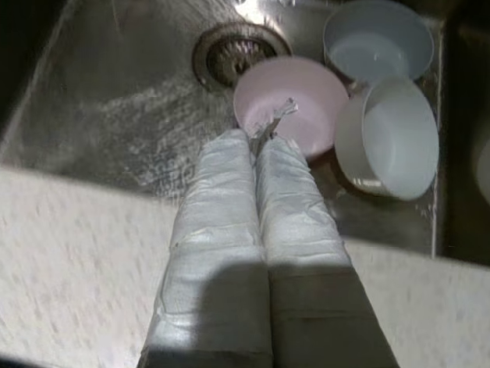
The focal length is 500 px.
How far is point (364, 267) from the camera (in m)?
0.26
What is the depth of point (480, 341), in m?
0.24
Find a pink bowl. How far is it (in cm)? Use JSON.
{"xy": [280, 79], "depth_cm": 53.8}
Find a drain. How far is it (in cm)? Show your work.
Pixel: (239, 44)
Opposite edges: (195, 73), (270, 30)
Size in the image = √((270 - 195)² + (73 - 30)²) = 86 px
Actual size ≈ 10.7 cm
Distance = focal length × actual size / size in the image = 500 × 10.7 / 86 = 62.2 cm
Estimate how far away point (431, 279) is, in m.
0.25
